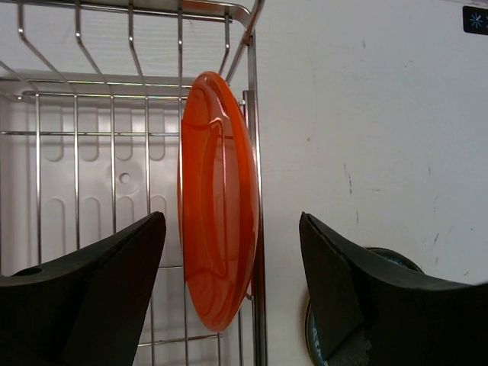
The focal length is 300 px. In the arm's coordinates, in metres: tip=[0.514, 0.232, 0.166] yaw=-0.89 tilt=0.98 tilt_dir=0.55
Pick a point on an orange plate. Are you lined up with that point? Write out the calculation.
Orange plate: at (207, 121)
Spot straight below the gripper: (231, 220)
Offset right in the image ~ -0.012 m
Offset up in the image ~ 0.051 m
Image right, in the arm's axes = (cos(yaw), sin(yaw)) = (cos(-0.89), sin(-0.89)) = (0.629, -0.777)
Image up, in the arm's axes = (-sin(yaw), cos(yaw)) = (0.777, 0.629)
Move = offset right * image right + offset up * image up = -0.012 * (0.629, -0.777) + 0.051 * (0.777, 0.629) = (0.032, 0.041) m
Goal = tip + move = (0.514, 0.232) + (0.032, 0.041) = (0.546, 0.273) m
Distance to move = sqrt(0.032**2 + 0.041**2) = 0.052 m
Lined up (within 0.02 m)? 0.052 >= 0.02, so no
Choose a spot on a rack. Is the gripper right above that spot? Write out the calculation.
Rack: at (66, 127)
Spot straight below the gripper: (231, 220)
Offset right in the image ~ -0.126 m
Offset up in the image ~ 0.075 m
Image right, in the arm's axes = (cos(yaw), sin(yaw)) = (cos(-0.89), sin(-0.89)) = (0.629, -0.777)
Image up, in the arm's axes = (-sin(yaw), cos(yaw)) = (0.777, 0.629)
Move = offset right * image right + offset up * image up = -0.126 * (0.629, -0.777) + 0.075 * (0.777, 0.629) = (-0.021, 0.145) m
Goal = tip + move = (0.514, 0.232) + (-0.021, 0.145) = (0.493, 0.377) m
Distance to move = sqrt((-0.021)**2 + 0.145**2) = 0.147 m
Lined up (within 0.02 m)? 0.147 >= 0.02, so no
